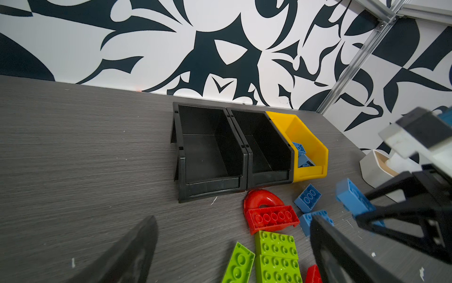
1. If a depth cutoff kept only the closer of the blue lego at <308, 197> and the blue brick at <357, 203>, would the blue lego at <308, 197> be kept?
A) no B) yes
A
2. At a constant speed, which of the blue brick at <357, 203> or the blue lego at <308, 197> would the camera reach sooner if heading straight for it?
A) the blue lego B) the blue brick
B
